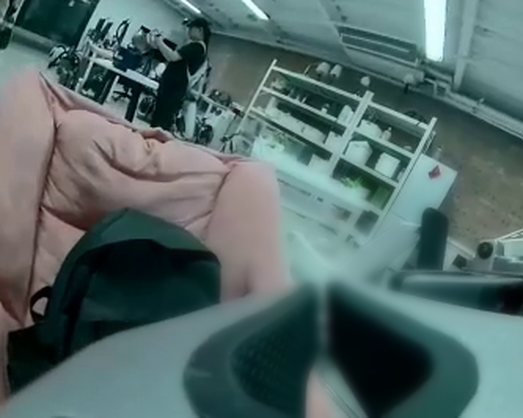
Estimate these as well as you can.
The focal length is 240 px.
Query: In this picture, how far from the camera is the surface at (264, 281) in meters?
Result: 0.51 m
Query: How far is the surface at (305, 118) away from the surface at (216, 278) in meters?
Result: 3.73 m
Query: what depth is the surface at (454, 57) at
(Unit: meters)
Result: 1.98 m
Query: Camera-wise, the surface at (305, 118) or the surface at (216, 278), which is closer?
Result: the surface at (216, 278)
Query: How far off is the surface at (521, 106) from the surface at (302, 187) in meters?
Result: 3.57 m
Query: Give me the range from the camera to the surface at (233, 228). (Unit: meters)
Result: 0.57 m
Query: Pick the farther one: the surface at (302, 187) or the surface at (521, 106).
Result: the surface at (521, 106)
